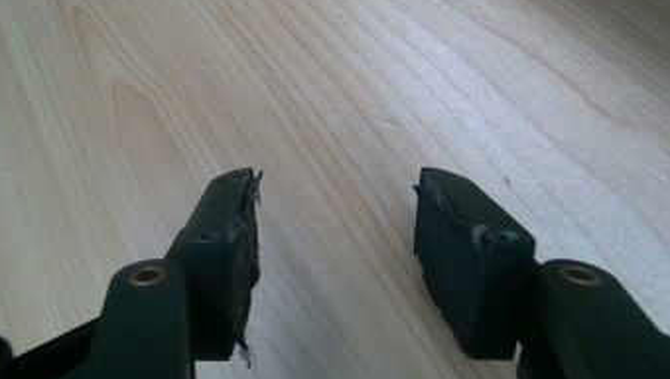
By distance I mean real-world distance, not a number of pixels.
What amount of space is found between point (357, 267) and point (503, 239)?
0.070 metres

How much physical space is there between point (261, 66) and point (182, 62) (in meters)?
0.039

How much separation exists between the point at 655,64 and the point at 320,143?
100 mm

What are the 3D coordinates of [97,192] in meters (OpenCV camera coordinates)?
(-0.103, 0.001, 0.178)

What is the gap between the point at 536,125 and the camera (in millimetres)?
131

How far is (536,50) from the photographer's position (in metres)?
0.135

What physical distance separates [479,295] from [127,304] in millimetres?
58

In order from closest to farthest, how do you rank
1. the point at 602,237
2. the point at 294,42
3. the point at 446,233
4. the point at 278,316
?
1. the point at 446,233
2. the point at 602,237
3. the point at 278,316
4. the point at 294,42

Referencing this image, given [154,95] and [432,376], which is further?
[154,95]

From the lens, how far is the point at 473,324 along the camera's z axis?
7.9cm

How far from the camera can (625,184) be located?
0.121 meters

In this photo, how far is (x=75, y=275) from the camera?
17.1 centimetres

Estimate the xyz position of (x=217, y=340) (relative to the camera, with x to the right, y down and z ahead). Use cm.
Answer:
(-2.1, 2.7, 7.7)

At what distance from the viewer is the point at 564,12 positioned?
5.33 inches

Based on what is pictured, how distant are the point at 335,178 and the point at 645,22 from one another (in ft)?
0.330

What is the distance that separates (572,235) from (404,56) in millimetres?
76

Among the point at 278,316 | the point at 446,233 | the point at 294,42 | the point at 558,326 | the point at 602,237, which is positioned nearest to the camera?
the point at 558,326

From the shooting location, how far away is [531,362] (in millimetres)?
71

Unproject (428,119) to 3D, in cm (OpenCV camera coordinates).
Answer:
(3.0, -2.3, 14.1)

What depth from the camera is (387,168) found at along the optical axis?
141 mm

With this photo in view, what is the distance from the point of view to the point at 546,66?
134mm

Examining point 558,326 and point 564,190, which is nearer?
point 558,326

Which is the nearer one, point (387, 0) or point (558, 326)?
point (558, 326)
